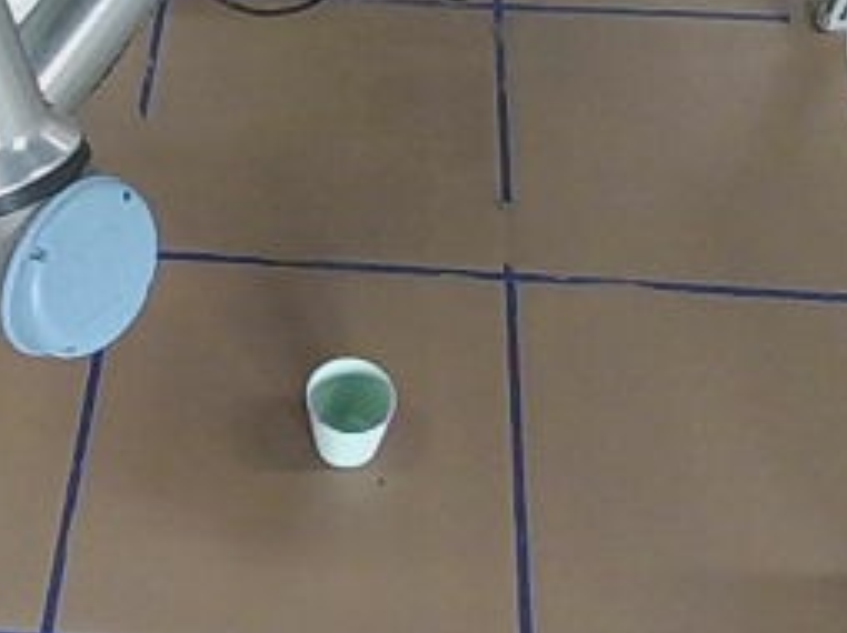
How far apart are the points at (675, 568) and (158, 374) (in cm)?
49.5
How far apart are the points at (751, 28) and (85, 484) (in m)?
0.942
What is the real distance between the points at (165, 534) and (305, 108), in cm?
52.8
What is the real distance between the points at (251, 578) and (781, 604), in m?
0.448
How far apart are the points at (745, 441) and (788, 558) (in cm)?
11.5
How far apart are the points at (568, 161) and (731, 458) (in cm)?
37.1
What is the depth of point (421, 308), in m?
1.217
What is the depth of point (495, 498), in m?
1.096
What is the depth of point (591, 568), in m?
1.060
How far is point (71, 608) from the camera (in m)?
1.038
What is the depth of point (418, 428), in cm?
114.1
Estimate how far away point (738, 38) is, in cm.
144.3
